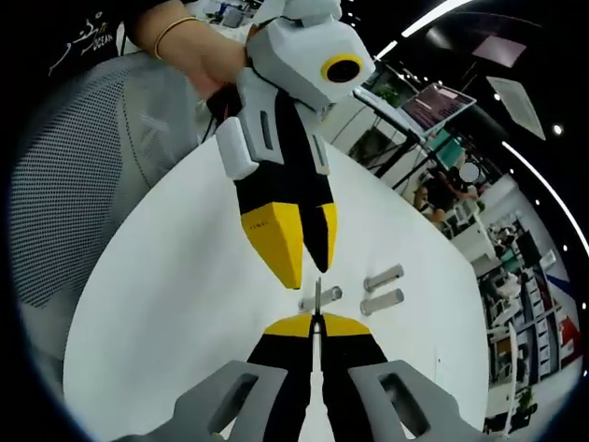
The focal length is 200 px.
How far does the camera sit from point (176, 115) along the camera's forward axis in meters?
0.225

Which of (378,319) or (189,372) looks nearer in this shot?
(189,372)

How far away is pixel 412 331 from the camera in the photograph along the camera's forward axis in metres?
0.271

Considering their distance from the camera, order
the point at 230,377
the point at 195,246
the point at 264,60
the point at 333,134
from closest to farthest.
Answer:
the point at 230,377 < the point at 264,60 < the point at 195,246 < the point at 333,134

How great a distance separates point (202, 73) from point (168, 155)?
0.560ft

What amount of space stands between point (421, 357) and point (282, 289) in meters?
0.301

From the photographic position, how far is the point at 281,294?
0.708ft

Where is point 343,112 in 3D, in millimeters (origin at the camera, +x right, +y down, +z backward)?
(451, -1049, -1667)

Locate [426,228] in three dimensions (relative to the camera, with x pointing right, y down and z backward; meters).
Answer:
(0.429, 0.022, -0.546)

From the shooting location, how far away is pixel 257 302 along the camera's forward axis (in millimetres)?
198

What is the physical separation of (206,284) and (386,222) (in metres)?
0.391

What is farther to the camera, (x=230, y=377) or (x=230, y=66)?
(x=230, y=66)

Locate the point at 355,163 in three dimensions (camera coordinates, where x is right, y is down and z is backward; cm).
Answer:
(16.8, -16.3, -52.1)

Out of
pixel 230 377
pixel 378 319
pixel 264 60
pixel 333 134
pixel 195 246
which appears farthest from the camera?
pixel 333 134

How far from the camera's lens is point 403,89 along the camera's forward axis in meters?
3.590

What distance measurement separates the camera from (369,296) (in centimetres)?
27.5

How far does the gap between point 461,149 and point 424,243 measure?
142.9 cm

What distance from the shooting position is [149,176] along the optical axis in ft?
0.754

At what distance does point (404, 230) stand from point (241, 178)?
471mm

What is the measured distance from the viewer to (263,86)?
0.100 metres

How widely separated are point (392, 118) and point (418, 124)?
0.424ft

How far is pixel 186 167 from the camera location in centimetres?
24.9

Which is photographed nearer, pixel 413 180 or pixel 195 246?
pixel 195 246
